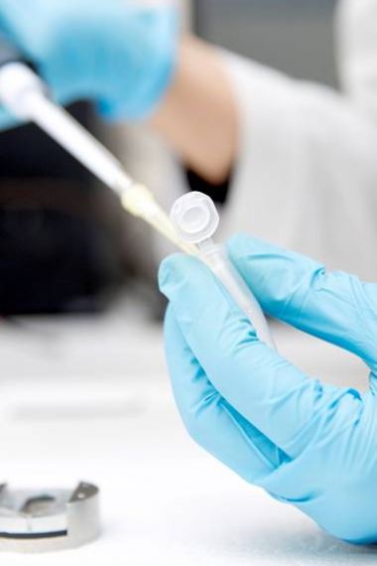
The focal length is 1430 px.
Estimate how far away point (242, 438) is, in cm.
33.4
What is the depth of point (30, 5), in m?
0.562
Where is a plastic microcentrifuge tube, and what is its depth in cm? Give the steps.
Pixel: (214, 255)
Edge pixels: (181, 198), (274, 347)
Apparent size = sqrt((274 - 181)^2 + (347 - 198)^2) = 176 px
True size ≈ 4.2 cm
Distance = focal length * true size / apparent size = 1430 * 4.2 / 176 = 34.1 cm
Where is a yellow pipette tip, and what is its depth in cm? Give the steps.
Pixel: (153, 214)
Edge pixels: (126, 189), (196, 254)
Apparent size = sqrt((196 - 126)^2 + (254 - 189)^2) = 96 px
True size ≈ 2.6 cm
Distance = focal length * true size / apparent size = 1430 * 2.6 / 96 = 38.7 cm
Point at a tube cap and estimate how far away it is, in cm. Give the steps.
Pixel: (194, 217)
Edge pixels: (188, 193), (201, 241)
Apparent size = sqrt((201 - 188)^2 + (241 - 193)^2) = 50 px
True size ≈ 1.2 cm
Distance = focal length * true size / apparent size = 1430 * 1.2 / 50 = 34.3 cm
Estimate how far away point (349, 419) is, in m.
0.328
